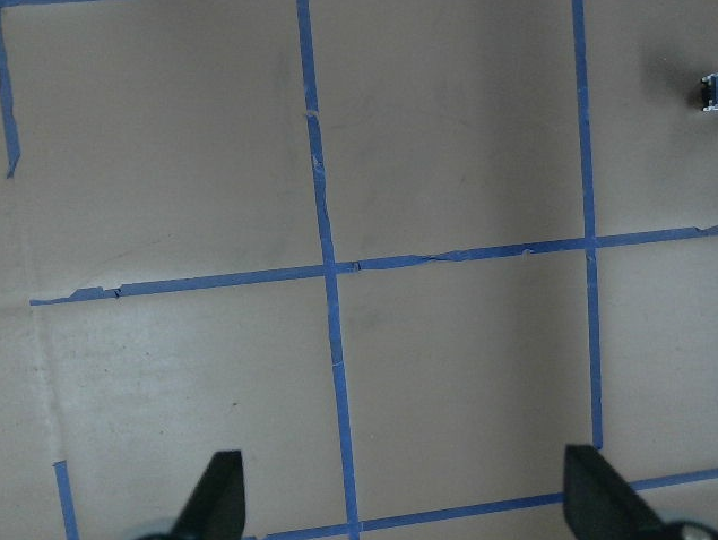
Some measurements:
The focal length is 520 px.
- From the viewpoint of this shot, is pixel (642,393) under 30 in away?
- yes
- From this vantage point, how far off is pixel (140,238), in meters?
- 0.442 m
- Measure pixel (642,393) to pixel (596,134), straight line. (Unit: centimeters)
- 24.9 cm
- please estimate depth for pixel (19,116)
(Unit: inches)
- 16.6 in
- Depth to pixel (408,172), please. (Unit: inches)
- 17.9 in
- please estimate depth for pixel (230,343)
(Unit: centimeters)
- 45.8 cm
